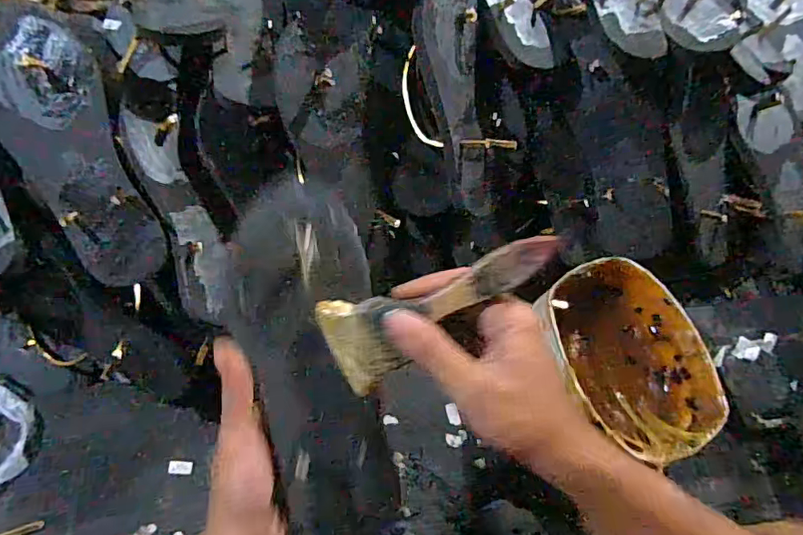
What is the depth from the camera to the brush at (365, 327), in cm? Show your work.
Opposite edges: (315, 322), (563, 244)
Physical size parallel to the image plane: about 15.4 cm
Apparent size = sqrt((563 - 315)^2 + (322 - 244)^2) = 260 px
Focal length: about 530 px
Distance from the camera = focal length * physical size / apparent size = 530 * 15.4 / 260 = 31.4 cm
